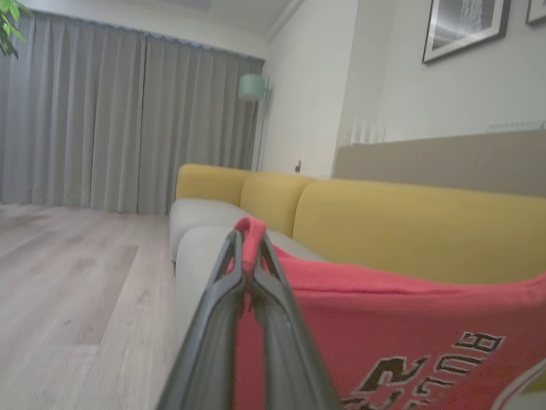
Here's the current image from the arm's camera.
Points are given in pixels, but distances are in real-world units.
The estimated distance from point (334,254) to point (57,197) is 3.24m.
Relative to the camera, point (57,197) sits at a depth of 2.91m.
The distance from the camera to point (120,320) is 1.03m.
Between point (372,92) and point (235,202), the object deeper in the scene is point (235,202).
